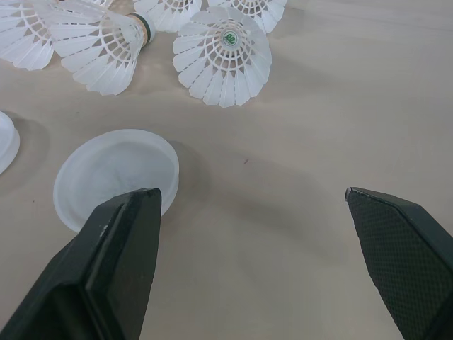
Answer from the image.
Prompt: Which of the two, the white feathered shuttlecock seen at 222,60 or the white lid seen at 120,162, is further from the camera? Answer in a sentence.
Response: The white feathered shuttlecock is further away.

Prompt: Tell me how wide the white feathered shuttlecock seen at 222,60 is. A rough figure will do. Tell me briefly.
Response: Just about 0.07 meters.

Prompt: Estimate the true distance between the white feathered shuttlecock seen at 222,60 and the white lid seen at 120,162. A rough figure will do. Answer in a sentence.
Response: My estimate is 0.10 meters.

